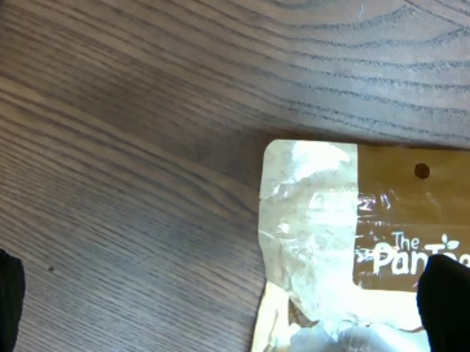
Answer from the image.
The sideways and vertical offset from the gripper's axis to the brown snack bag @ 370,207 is 7.1 centimetres to the right and 4.4 centimetres down.
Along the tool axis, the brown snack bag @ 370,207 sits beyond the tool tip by 8.2 centimetres.
